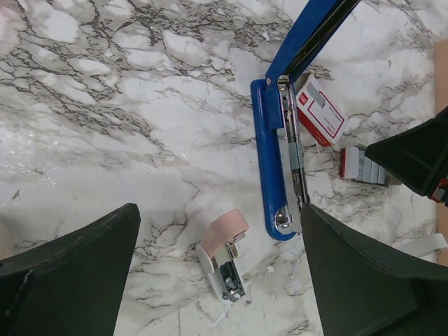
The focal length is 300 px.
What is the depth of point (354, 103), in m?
0.344
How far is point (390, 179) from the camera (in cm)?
37.4
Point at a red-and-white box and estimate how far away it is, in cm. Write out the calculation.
Position in the image: (323, 119)
Endpoints: (299, 89), (338, 139)
Size in the image = √((338 − 299)² + (139 − 89)²) = 63 px
Actual size ≈ 6.5 cm
Depth = focal length × actual size / size in the image = 300 × 6.5 / 63 = 31.0 cm
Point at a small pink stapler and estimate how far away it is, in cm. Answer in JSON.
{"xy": [225, 231], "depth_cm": 19.4}
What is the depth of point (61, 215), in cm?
20.8
